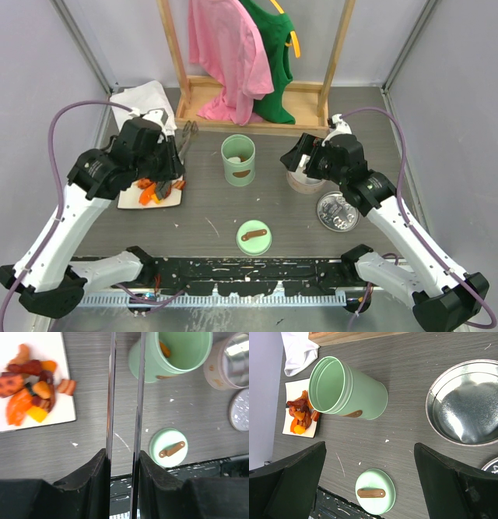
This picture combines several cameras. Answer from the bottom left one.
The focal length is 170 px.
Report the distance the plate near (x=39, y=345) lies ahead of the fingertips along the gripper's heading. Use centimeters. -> 27.7
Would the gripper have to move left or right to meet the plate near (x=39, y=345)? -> left
